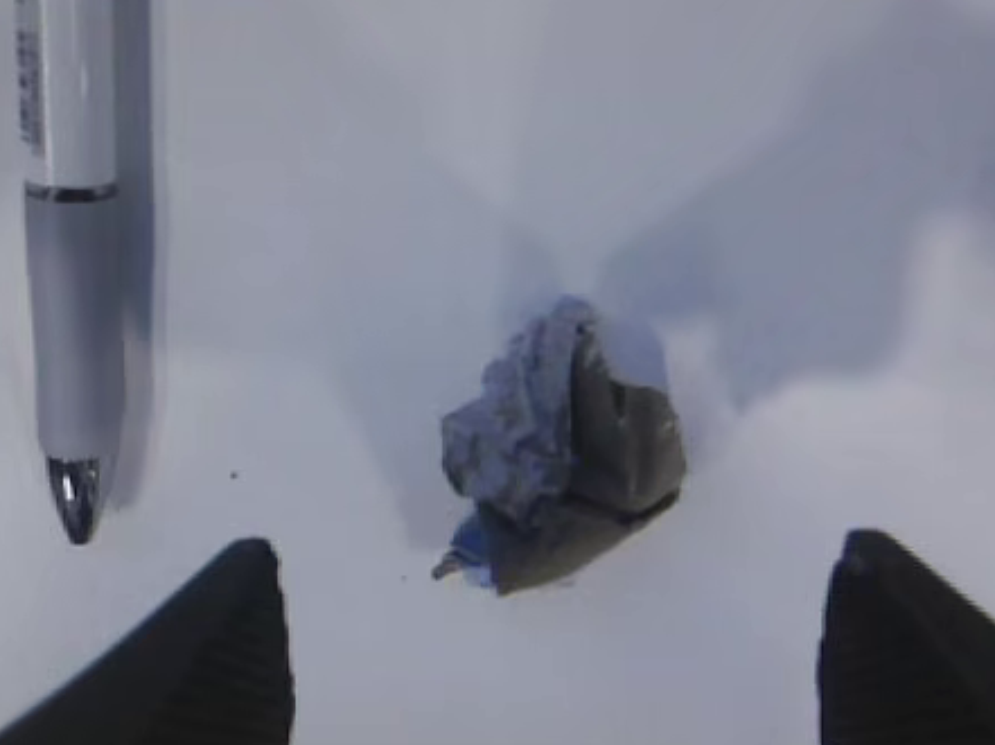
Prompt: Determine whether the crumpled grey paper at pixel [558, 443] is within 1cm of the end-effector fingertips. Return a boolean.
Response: False

